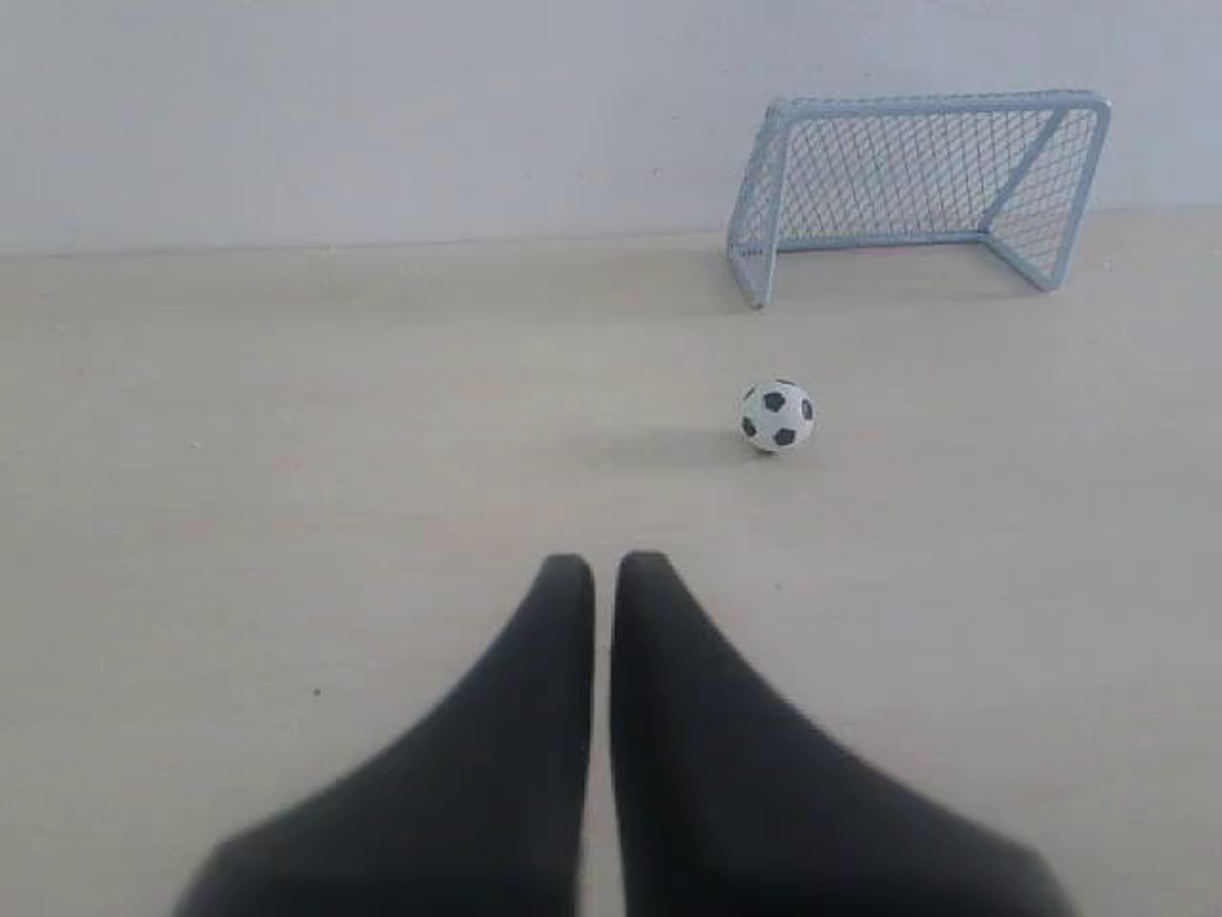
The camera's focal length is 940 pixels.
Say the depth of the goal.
approx. 0.678 m
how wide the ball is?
approx. 0.035 m
